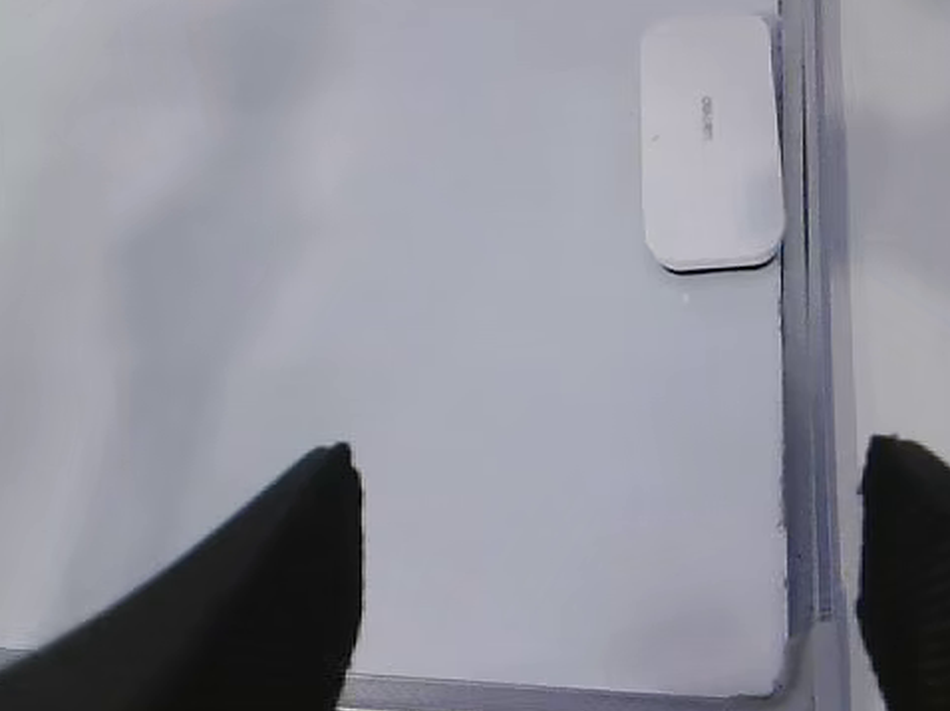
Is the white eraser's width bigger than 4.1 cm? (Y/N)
Y
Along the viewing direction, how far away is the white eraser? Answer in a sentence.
The distance from the camera to the white eraser comes out to 44.9 cm.
